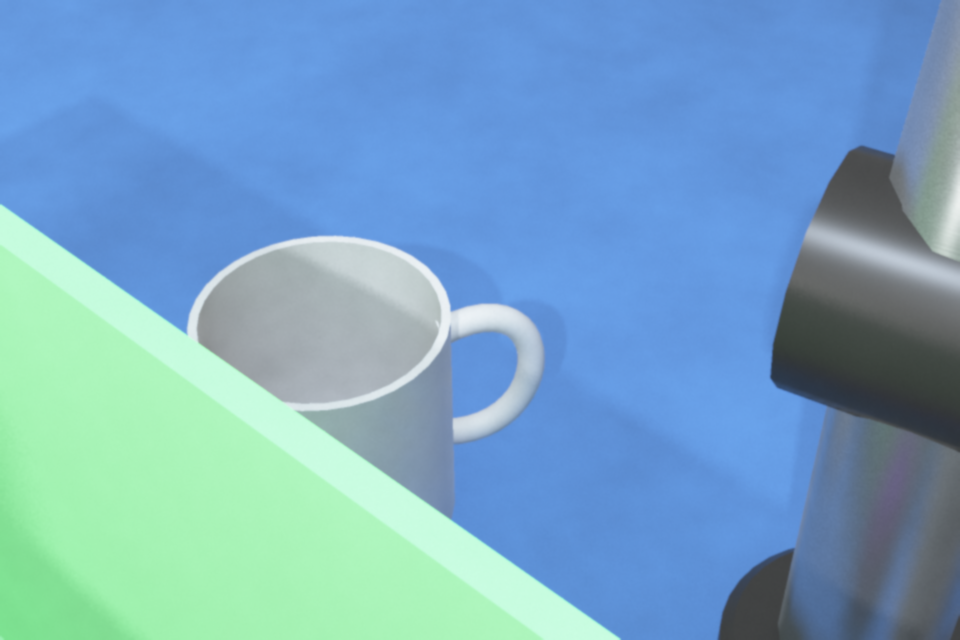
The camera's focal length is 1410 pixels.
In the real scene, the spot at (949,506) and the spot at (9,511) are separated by 25 cm, point to point.
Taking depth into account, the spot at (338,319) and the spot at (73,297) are 25 cm apart.
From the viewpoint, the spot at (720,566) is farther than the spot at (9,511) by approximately 11 cm.
